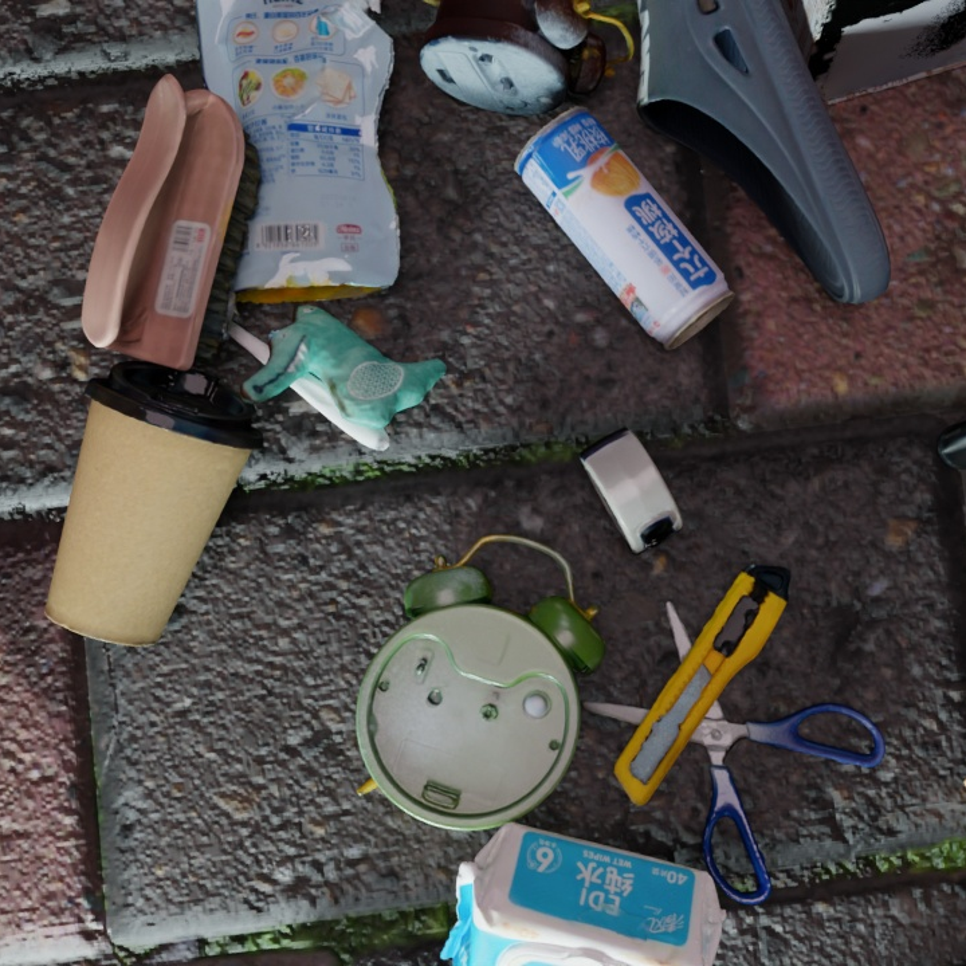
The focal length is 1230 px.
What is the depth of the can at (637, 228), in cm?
68.4
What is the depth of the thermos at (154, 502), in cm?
65.6
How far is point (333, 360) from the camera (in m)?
0.67
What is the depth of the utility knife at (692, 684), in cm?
67.3
